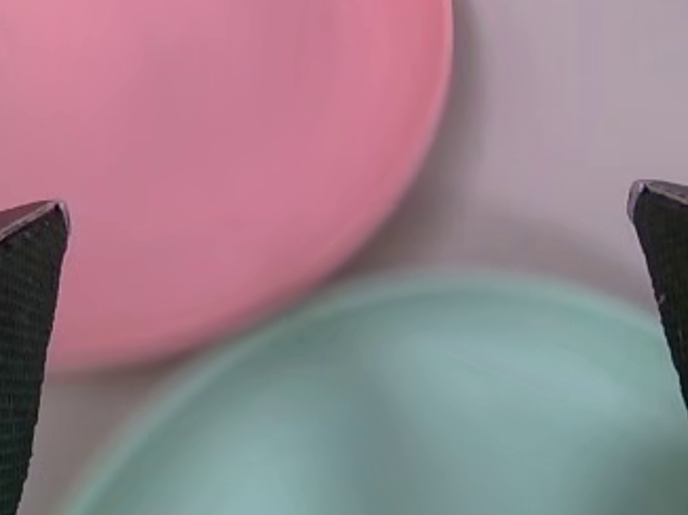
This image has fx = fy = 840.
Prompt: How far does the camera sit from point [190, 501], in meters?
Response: Approximately 0.164 meters

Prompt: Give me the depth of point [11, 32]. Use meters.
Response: Approximately 0.199 meters

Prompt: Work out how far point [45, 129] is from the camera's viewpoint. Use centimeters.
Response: Approximately 19.2 centimeters

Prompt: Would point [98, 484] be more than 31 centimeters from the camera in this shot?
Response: No

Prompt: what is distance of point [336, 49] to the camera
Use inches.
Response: Approximately 8.7 inches

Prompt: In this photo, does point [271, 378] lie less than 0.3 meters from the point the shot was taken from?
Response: Yes

